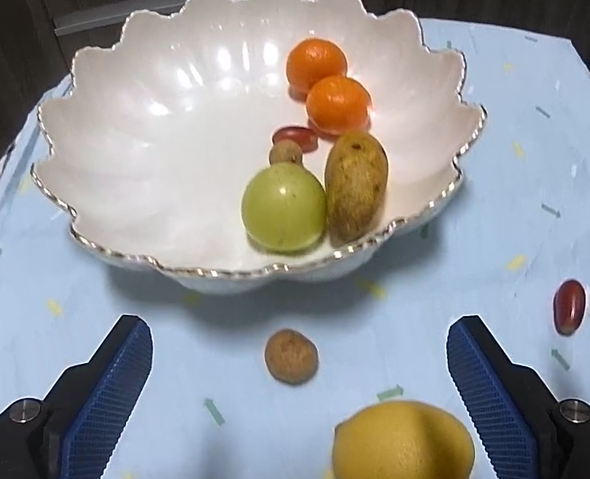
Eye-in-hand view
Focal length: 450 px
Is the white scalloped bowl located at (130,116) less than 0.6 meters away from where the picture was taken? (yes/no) Yes
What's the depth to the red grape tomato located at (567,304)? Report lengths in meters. 0.221 meters
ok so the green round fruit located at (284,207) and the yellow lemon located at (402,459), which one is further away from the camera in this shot The green round fruit
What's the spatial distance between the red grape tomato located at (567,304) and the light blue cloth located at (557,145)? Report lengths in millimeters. 153 millimeters
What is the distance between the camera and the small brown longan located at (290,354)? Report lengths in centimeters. 21.0 centimeters
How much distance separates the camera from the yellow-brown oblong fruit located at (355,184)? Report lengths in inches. 8.8 inches
